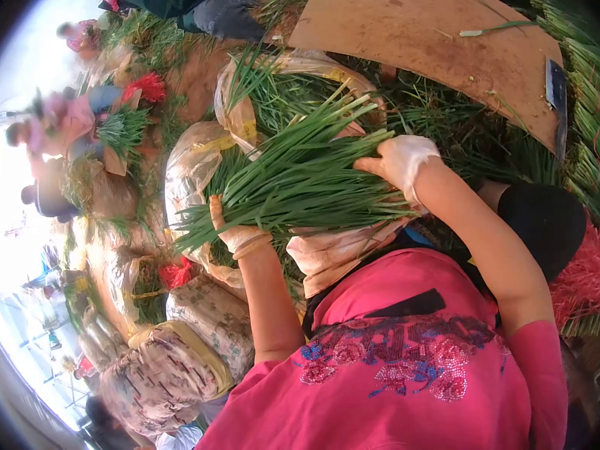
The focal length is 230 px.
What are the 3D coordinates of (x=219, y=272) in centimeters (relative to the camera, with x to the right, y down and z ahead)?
(-28.6, 16.7, 76.8)

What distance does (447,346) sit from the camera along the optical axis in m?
0.156

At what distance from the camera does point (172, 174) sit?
0.756m

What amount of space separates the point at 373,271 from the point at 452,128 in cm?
45.0

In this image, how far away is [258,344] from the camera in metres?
0.336

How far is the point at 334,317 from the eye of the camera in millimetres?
322

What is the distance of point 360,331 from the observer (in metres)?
0.215

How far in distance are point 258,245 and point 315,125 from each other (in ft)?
0.698

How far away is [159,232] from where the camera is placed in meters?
1.240

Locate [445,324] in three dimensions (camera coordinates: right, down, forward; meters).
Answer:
(0.147, 0.101, 0.183)

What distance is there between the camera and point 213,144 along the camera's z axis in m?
0.706

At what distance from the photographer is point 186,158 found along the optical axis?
71.1 centimetres

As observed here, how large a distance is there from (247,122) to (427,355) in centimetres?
78.9

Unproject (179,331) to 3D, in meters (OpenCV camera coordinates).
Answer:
(-0.507, 0.442, 0.793)

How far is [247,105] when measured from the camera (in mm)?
723

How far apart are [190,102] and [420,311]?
134.0 centimetres

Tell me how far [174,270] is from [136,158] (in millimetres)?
662

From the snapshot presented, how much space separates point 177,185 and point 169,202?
134mm
